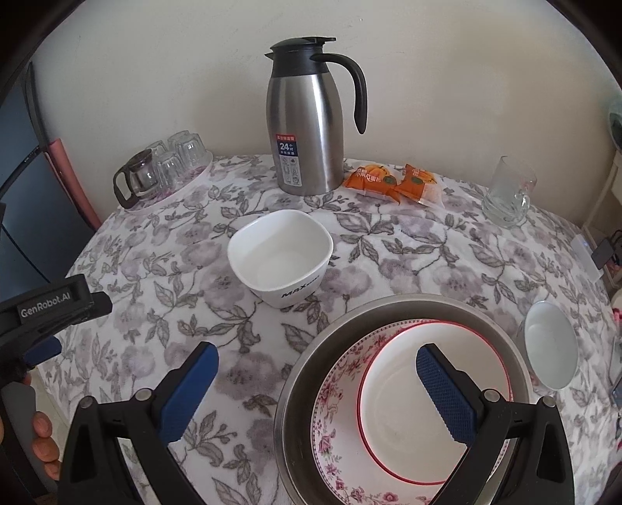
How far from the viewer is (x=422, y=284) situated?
28.6 cm

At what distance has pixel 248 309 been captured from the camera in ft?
0.926

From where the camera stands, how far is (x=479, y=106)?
1.016 feet

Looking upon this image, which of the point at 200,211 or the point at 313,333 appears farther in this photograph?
the point at 200,211

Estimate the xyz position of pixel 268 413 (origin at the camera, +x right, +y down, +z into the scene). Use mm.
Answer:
(-47, 141, 208)

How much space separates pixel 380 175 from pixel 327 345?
0.306m

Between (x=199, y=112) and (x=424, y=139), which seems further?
(x=199, y=112)

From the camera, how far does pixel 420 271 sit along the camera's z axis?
0.297 meters

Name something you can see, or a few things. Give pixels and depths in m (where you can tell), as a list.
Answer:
- red-rimmed bowl [400,408]: 0.180 m
- small round bowl [550,344]
- metal basin [307,369]: 0.182 m
- flowered plate [338,392]: 0.182 m
- square white bowl [280,256]: 0.325 m

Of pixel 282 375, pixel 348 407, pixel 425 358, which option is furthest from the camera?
pixel 282 375

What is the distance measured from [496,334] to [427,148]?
0.430 m

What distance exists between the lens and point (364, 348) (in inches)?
7.65

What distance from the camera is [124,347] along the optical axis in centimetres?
25.1

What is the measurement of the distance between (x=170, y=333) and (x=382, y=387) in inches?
10.30

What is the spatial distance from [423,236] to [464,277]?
87 millimetres

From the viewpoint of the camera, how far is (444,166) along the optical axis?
1.481ft

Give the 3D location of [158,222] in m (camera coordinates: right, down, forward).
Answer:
(-0.326, -0.108, 0.410)

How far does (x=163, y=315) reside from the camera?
0.923 ft
